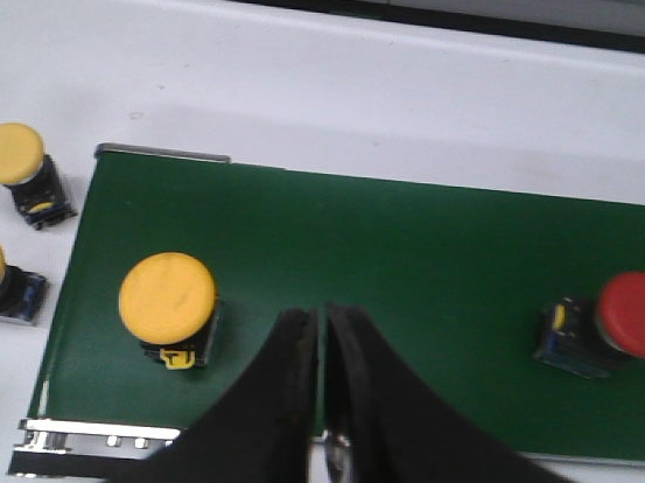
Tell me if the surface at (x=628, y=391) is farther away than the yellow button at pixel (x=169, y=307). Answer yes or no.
yes
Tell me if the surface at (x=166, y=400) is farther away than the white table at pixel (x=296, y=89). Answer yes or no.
no
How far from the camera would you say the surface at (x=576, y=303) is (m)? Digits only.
0.291
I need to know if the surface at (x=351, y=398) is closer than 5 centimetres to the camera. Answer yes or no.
no
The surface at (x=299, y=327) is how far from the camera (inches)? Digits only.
4.3
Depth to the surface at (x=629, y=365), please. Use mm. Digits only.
316
